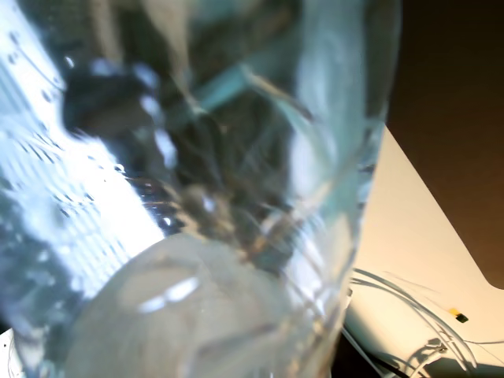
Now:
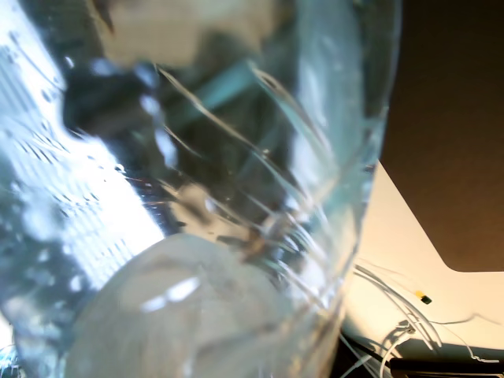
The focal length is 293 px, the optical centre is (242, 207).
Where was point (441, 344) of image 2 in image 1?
[476, 365]
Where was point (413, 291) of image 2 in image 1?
[446, 309]
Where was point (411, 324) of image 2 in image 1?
[443, 343]
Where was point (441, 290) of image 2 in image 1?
[479, 309]
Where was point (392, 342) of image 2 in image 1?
[420, 361]
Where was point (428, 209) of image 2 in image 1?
[470, 223]
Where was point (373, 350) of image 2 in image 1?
[397, 368]
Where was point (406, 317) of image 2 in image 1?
[438, 335]
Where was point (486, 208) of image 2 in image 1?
out of view
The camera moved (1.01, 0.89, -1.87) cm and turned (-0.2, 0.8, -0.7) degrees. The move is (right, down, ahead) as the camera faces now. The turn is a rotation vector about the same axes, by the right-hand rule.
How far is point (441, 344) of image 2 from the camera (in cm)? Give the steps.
In image 1: (476, 365)
Lens distortion: small
Corrected for the turn = (476, 365) rotated by (0.2, -0.8, 0.7) degrees = (467, 365)
Shift in x = 467 - 441 = 26 px
Pixels from centre = 467 - 242 = 225 px
Depth = (focal length * move right - pixels from centre * move ahead) / shift = (293 * 1.01 - 225 * (-1.87)) / 26 = (295.93 - (-420.75)) / 26 = 716.68 / 26 = 27.6 cm
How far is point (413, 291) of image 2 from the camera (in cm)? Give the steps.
In image 1: (446, 309)
Lens distortion: small
Corrected for the turn = (446, 309) rotated by (0.2, -0.8, 0.7) degrees = (439, 309)
Shift in x = 439 - 413 = 26 px
Pixels from centre = 439 - 242 = 197 px
Depth = (focal length * move right - pixels from centre * move ahead) / shift = (293 * 1.01 - 197 * (-1.87)) / 26 = (295.93 - (-368.39)) / 26 = 664.32 / 26 = 25.6 cm
